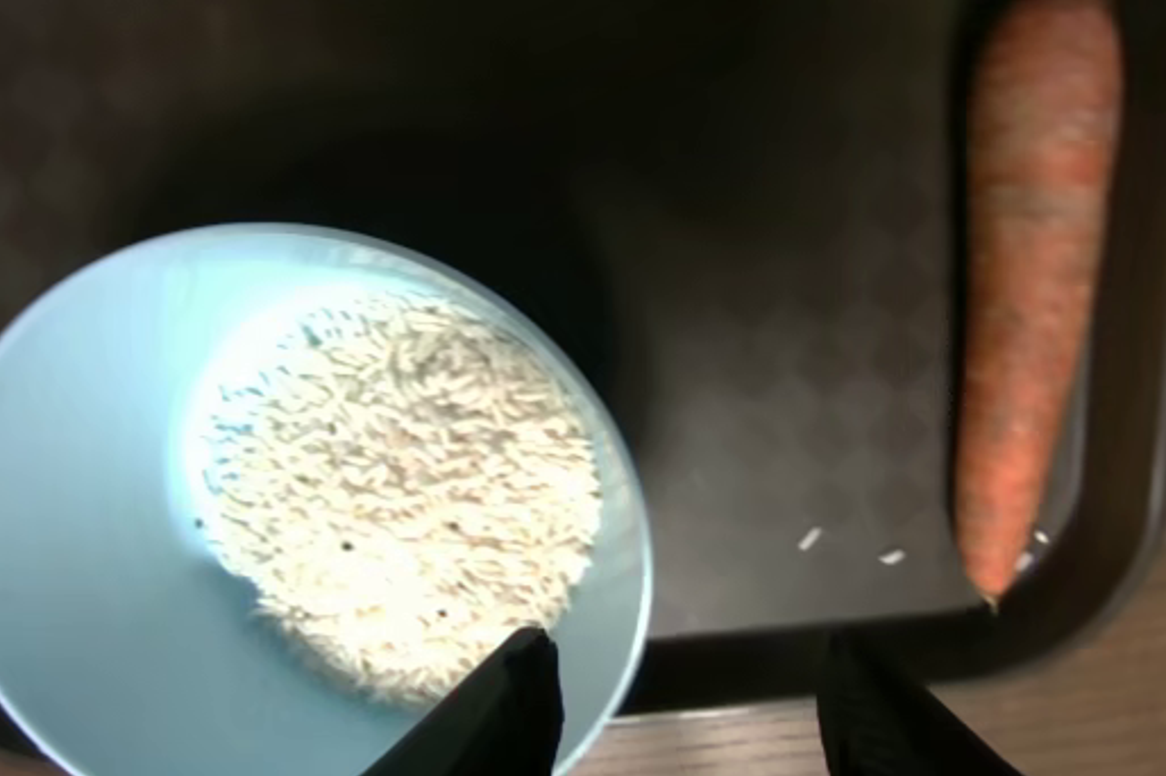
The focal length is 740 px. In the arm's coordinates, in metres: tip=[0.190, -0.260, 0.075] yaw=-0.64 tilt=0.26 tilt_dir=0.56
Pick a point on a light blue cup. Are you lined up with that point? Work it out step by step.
Light blue cup: pixel (159, 690)
Where the gripper would land: (644, 472)
Offset right in the picture ≈ -0.099 m
Offset up in the picture ≈ -0.036 m
Picture right, in the arm's axes = (cos(yaw), sin(yaw)) = (cos(-0.64), sin(-0.64)) = (0.802, -0.597)
Picture up, in the arm's axes = (-sin(yaw), cos(yaw)) = (0.597, 0.802)
Move = offset right × picture right + offset up × picture up = -0.099 × (0.802, -0.597) + (-0.036) × (0.597, 0.802) = (-0.101, 0.030) m
Goal = tip + move = (0.190, -0.260) + (-0.101, 0.030) = (0.089, -0.230) m
Length of the move = √((-0.101)² + 0.030²) = 0.105 m
Lined up (within 0.02 m)? 0.105 ≥ 0.02, so no
